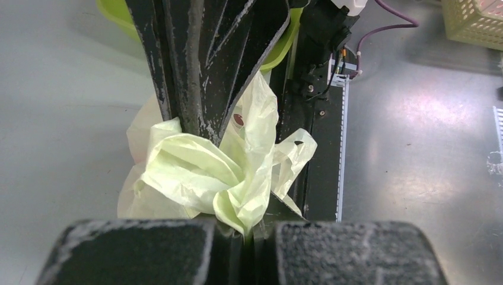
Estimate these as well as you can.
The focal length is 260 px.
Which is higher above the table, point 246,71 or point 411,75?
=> point 246,71
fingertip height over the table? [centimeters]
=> 30.0
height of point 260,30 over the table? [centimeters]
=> 35.6
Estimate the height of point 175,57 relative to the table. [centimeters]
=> 37.5
